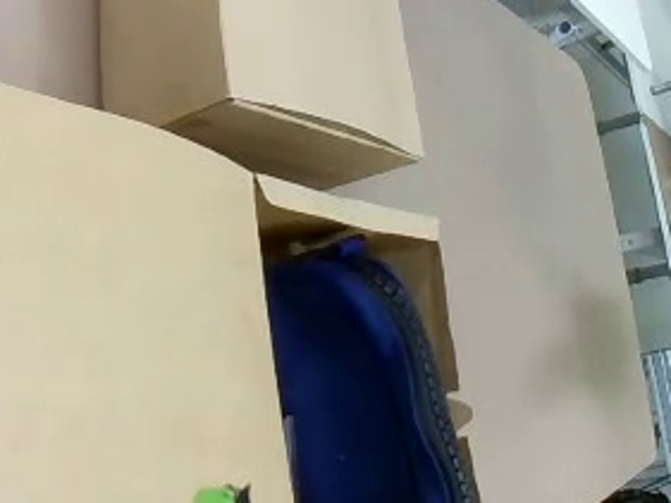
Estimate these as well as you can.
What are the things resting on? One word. Table
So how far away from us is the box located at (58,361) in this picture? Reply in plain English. Maybe 0.249 m.
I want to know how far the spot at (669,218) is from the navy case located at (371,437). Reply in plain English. It's about 1.811 m.
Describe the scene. A dark blue item with a black, ridged edge sits inside an open brown box on a pale table with rounded corners. Another brown box is at the top, and a bit of bright green shows at the bottom edge. Metal framework is visible beyond the table on the right.
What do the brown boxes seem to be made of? Cardboard
